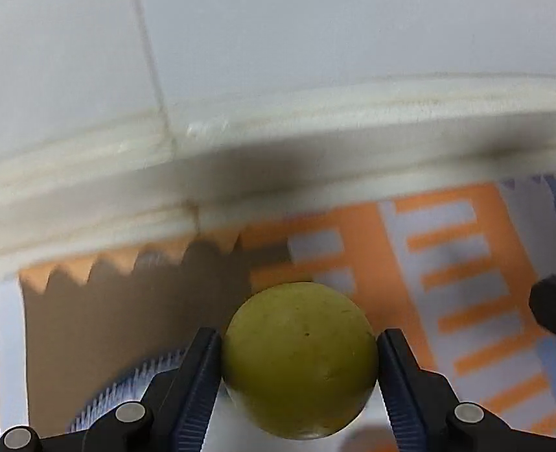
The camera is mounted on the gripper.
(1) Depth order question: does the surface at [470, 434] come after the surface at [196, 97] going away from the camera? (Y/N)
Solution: N
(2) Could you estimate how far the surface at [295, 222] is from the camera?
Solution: around 21.3 cm
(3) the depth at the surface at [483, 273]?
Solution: around 19.8 cm
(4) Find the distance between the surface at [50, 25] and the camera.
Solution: around 13.3 cm
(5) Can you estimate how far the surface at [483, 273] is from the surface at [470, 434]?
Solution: around 15.9 cm
